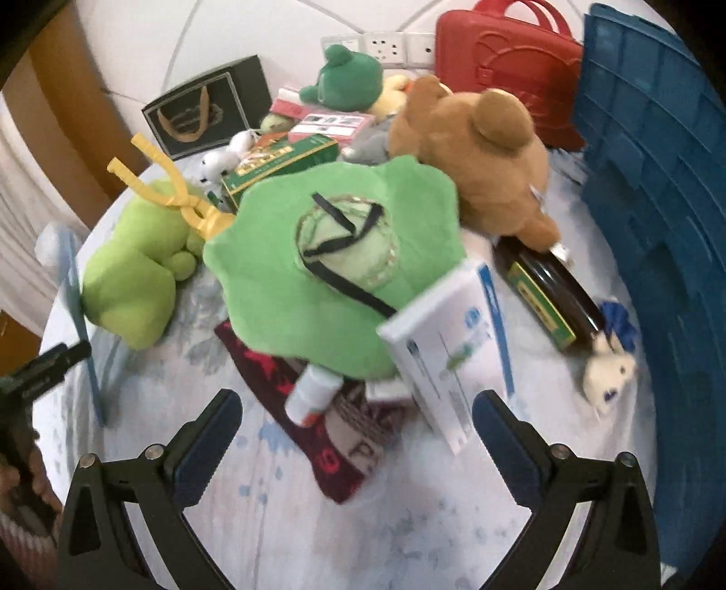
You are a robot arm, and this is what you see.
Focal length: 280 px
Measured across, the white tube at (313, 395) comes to 24 mm.
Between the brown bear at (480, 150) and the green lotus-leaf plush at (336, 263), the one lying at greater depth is the green lotus-leaf plush.
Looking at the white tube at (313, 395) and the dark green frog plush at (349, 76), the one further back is the dark green frog plush.
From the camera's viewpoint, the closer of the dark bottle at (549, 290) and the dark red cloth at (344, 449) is the dark red cloth.
